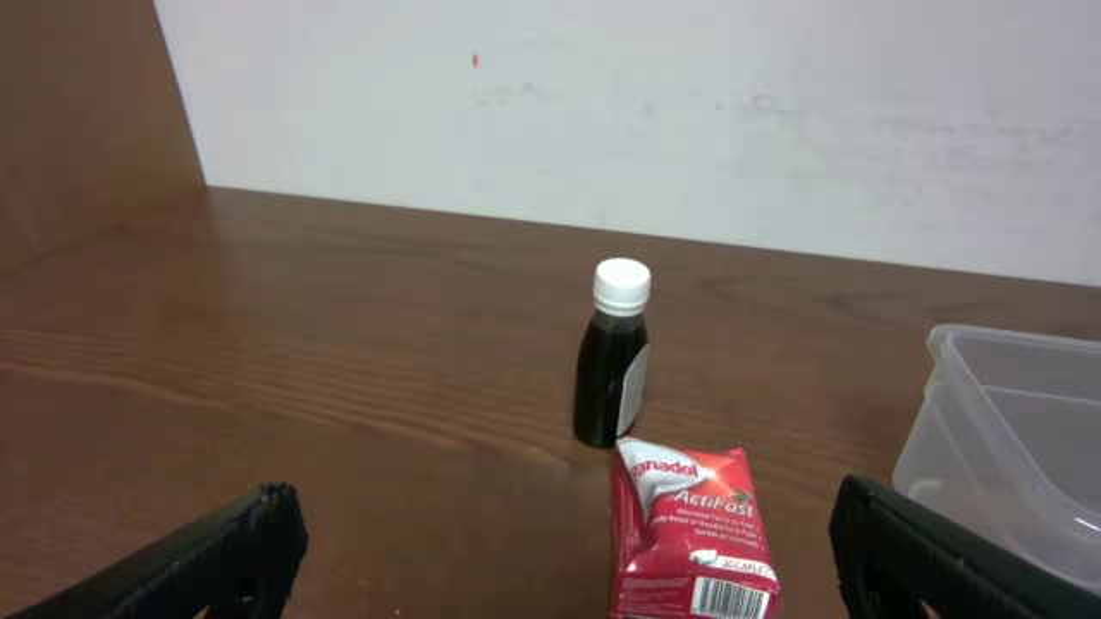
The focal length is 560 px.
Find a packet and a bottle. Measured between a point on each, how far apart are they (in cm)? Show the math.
Packet: pixel (690, 544), depth ≈ 24.0 cm
Bottle: pixel (613, 353), depth ≈ 30.9 cm
Difference across the image ≈ 8.2 cm
Depth difference = 30.9 − 24.0 = 6.9 cm
Distance = √(difference across the image² + depth difference²) = √(8.2² + 6.9²) = 10.7 cm
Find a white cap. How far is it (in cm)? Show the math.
Position in the image: (621, 284)
Opposite edges: (621, 258), (621, 315)
Span in the image = 315 − 258 = 57 px
Physical span ≈ 3.1 cm
Depth = focal length × physical span ÷ span in the image = 560 × 3.1 ÷ 57 = 30.5 cm
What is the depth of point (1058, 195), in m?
0.52
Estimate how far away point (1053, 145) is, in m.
0.50
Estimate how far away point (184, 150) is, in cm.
66.7
